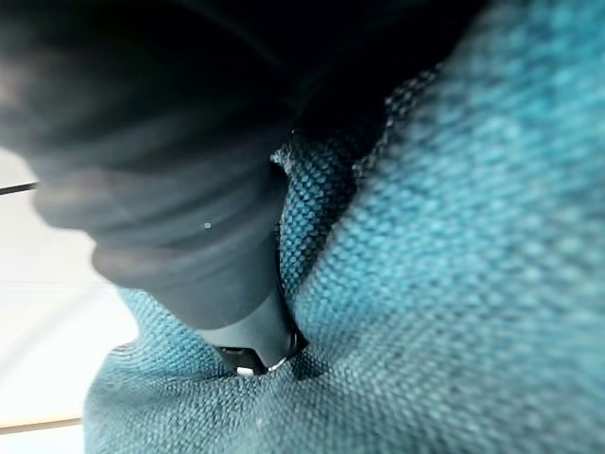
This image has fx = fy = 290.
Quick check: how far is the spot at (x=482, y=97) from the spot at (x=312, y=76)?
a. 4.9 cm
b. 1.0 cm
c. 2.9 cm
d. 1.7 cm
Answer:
c
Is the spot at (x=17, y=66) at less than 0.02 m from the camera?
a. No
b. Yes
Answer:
a
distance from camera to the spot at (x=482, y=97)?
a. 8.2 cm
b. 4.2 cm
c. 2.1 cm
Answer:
b
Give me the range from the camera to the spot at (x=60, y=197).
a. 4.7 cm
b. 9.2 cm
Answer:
a
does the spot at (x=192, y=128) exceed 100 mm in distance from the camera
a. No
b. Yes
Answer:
a
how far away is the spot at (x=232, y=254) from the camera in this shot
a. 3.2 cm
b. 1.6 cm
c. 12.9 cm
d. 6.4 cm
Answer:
d
